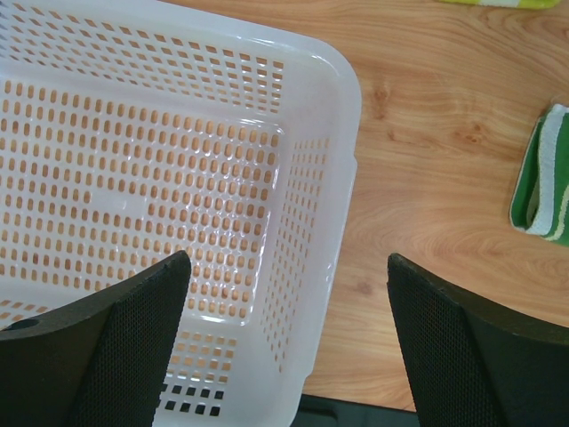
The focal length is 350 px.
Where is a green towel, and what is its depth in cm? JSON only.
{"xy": [538, 213], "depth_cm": 28.8}
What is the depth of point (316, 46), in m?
0.196
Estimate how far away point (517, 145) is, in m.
0.312
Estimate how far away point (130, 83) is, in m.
0.276
